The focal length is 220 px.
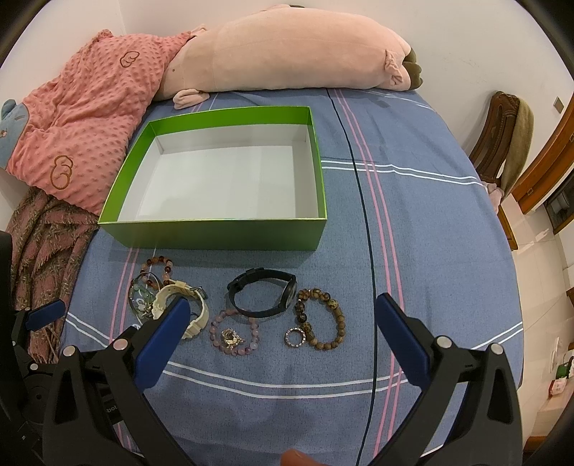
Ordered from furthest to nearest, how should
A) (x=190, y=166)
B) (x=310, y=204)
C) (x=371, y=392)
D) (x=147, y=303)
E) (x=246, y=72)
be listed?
1. (x=246, y=72)
2. (x=190, y=166)
3. (x=310, y=204)
4. (x=147, y=303)
5. (x=371, y=392)

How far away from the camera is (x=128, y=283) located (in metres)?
0.240

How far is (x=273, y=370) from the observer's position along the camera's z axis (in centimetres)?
20.2

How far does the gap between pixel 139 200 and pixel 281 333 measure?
283 millimetres

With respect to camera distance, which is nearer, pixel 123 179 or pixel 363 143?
pixel 123 179

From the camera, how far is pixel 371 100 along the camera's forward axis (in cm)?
44.3

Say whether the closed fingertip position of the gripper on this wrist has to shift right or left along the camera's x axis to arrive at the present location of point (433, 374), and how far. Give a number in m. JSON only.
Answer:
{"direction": "right", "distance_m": 0.051}

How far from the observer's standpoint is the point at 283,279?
0.816 feet

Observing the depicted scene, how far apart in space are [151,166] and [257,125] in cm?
19.4

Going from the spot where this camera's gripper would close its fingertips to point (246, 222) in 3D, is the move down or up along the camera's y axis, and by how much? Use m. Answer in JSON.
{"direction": "up", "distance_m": 0.048}

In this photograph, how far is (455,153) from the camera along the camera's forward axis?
14.42 inches

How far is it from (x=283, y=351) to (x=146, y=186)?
32.0cm

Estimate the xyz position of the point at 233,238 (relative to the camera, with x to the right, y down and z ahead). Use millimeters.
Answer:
(-54, 3, 236)

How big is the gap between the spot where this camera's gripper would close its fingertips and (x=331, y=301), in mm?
124

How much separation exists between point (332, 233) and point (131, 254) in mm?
281

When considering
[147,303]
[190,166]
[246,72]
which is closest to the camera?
[147,303]

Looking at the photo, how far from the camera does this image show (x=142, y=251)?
0.263 meters

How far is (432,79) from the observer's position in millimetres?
580

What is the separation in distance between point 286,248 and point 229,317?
0.339 ft

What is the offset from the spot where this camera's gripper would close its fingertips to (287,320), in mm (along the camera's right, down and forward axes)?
(3, 56, 99)

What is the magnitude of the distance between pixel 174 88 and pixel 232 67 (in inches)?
6.07

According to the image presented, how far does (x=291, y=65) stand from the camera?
0.369 metres

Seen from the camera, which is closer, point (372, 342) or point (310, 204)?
point (372, 342)

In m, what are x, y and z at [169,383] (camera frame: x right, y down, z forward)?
(-0.132, 0.171, 0.186)

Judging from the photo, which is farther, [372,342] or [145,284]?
[145,284]

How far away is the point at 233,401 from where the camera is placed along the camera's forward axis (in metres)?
0.183

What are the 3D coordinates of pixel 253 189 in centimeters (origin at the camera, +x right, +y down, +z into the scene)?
(-4.3, -6.4, 30.7)
